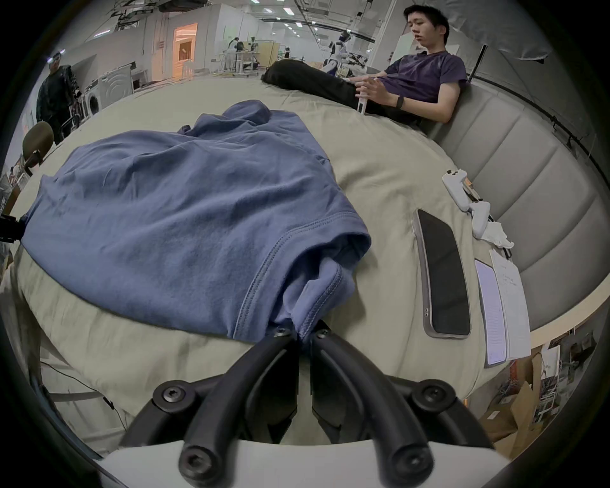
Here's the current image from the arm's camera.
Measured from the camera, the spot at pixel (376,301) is 14 centimetres away.
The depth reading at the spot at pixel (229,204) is 13 centimetres.
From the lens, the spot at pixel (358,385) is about 5 centimetres away.
